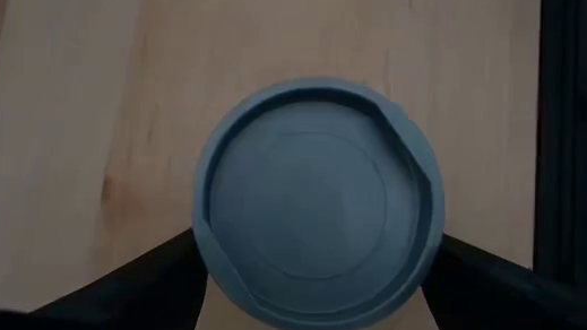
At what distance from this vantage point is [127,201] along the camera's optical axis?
0.118 m

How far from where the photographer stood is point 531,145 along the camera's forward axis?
0.432 ft

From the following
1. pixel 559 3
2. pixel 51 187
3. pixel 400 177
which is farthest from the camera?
pixel 559 3

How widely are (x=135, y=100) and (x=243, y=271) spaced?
0.074 meters

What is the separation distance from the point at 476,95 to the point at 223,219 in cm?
10.2

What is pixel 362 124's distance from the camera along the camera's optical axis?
9.3 centimetres

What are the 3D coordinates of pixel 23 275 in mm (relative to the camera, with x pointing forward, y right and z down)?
(111, -86, 35)

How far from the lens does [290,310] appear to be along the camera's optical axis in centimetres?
8.5

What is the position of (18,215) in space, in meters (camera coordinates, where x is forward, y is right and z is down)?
(0.115, -0.089, 0.016)

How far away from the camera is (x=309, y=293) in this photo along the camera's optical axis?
85 mm

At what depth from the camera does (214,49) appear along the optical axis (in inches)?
5.10

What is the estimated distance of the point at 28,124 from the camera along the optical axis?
0.120 m

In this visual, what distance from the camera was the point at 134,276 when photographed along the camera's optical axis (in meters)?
0.069

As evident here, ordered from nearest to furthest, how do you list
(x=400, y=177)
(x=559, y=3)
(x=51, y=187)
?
1. (x=400, y=177)
2. (x=51, y=187)
3. (x=559, y=3)

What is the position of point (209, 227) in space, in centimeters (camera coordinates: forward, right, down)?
(8.6, -2.0, 1.5)

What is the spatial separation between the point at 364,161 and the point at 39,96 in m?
0.111

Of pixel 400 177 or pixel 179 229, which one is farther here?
pixel 179 229

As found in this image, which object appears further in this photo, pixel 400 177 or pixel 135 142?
pixel 135 142

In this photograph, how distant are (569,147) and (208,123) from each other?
0.126 meters

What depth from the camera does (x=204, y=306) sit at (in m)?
0.114

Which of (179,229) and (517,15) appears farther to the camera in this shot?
(517,15)

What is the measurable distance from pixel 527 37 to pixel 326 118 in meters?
0.098

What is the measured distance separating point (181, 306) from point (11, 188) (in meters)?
0.079
